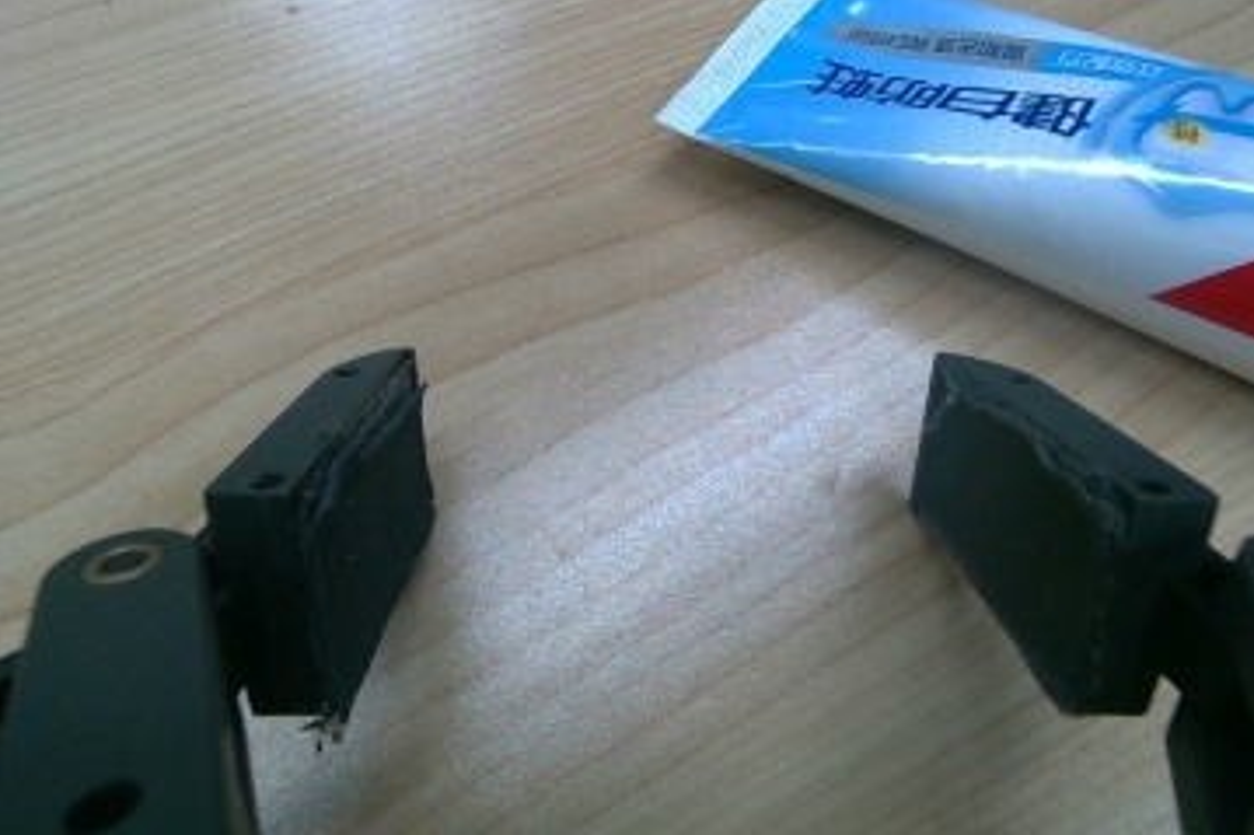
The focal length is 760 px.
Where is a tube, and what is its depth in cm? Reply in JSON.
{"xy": [1074, 144], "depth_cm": 10.7}
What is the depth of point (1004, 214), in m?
0.109
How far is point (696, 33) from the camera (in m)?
0.150
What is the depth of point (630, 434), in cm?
11.2
